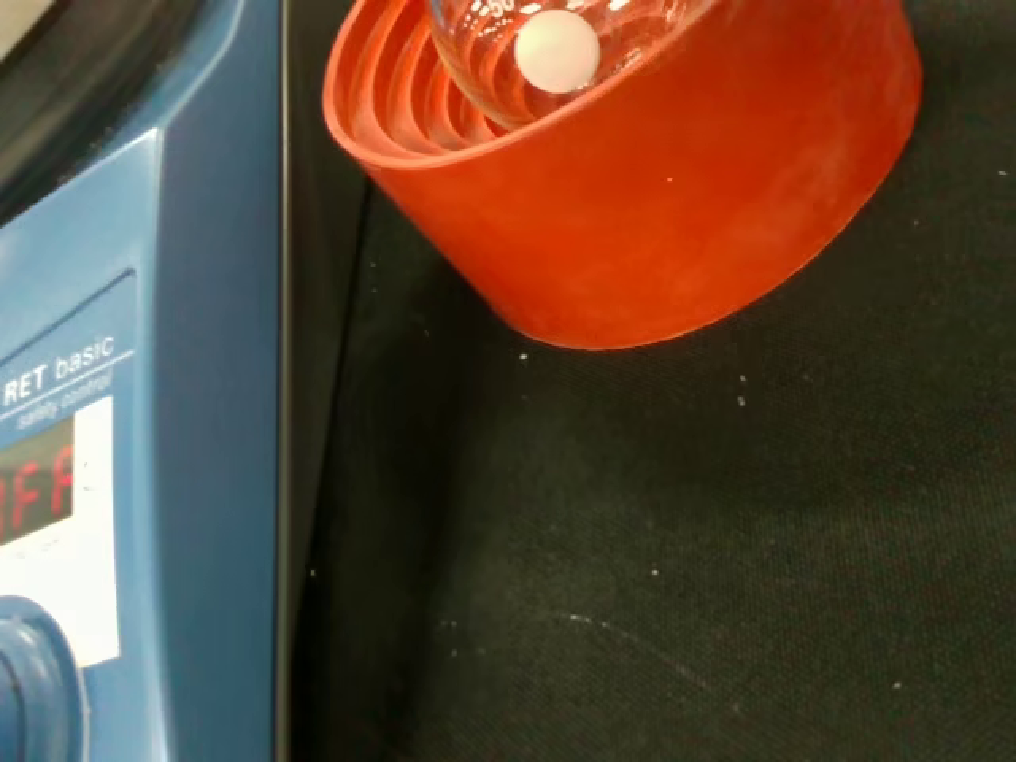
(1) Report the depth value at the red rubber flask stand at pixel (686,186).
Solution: In this image, the depth of the red rubber flask stand at pixel (686,186) is roughly 0.142m.
